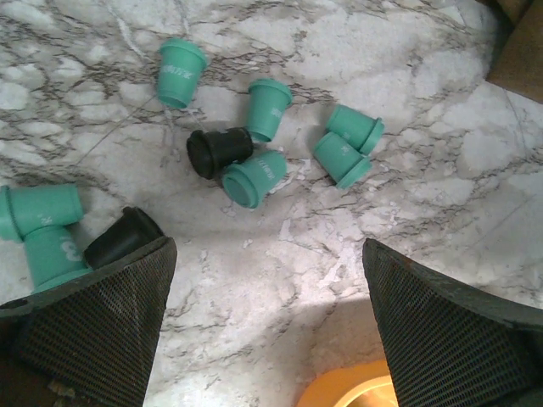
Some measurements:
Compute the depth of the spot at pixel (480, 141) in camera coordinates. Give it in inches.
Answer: 13.5
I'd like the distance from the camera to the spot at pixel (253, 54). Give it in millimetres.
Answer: 290
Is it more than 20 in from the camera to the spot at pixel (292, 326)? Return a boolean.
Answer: False
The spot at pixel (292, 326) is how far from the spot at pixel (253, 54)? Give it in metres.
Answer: 0.229
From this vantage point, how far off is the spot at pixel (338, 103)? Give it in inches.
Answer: 12.0
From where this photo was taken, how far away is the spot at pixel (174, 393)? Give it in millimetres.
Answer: 221
